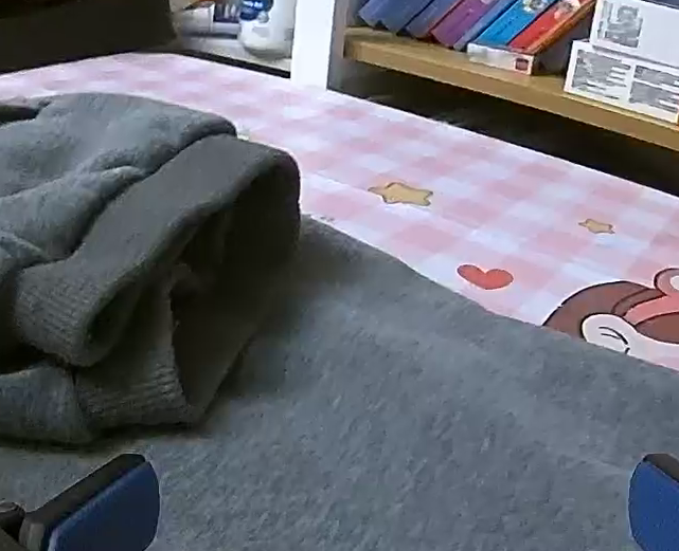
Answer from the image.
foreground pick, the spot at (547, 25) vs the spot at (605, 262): spot at (605, 262)
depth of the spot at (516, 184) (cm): 44.9
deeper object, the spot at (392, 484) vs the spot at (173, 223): spot at (173, 223)
